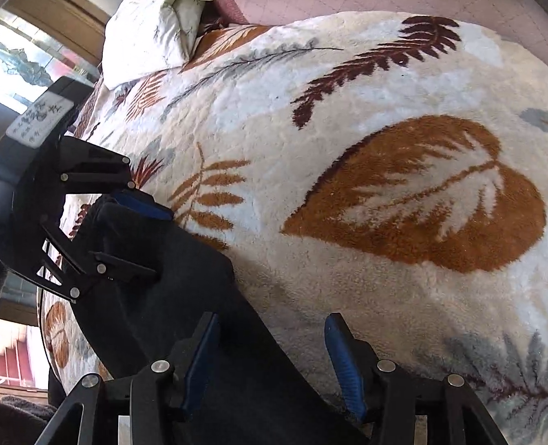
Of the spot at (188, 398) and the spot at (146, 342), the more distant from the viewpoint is the spot at (146, 342).
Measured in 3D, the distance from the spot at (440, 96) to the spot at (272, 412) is 235mm.
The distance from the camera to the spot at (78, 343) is 226mm.
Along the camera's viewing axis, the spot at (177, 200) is 220mm out.
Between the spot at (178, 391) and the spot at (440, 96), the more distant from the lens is the spot at (440, 96).
